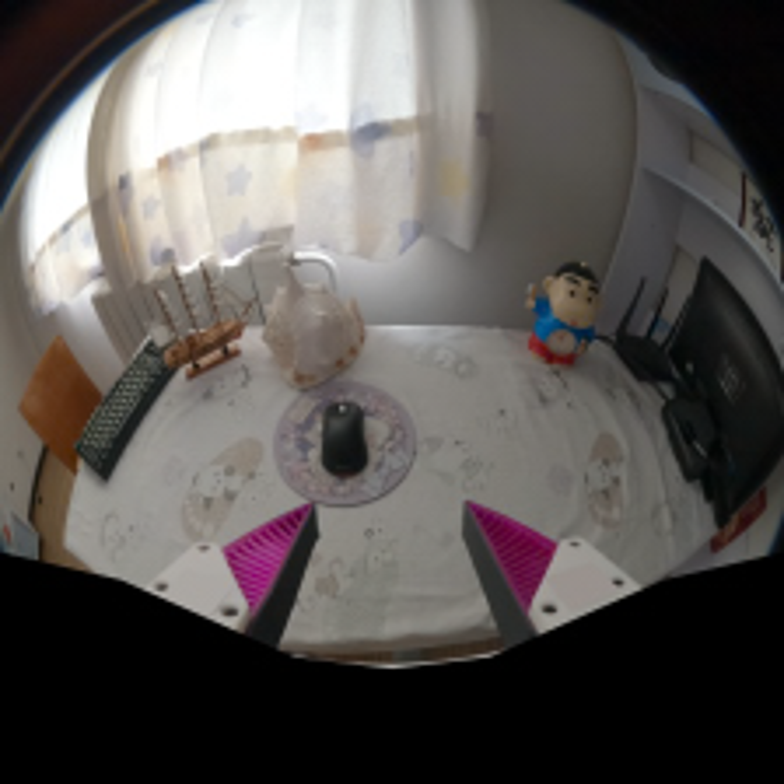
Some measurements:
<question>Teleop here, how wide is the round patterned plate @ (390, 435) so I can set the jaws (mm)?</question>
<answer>214</answer>
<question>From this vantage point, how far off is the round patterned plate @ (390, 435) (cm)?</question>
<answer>48</answer>
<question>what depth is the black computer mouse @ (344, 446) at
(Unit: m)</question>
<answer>0.43</answer>
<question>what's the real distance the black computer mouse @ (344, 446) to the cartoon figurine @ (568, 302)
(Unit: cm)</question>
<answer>47</answer>
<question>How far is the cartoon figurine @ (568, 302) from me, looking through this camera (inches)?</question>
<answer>19</answer>
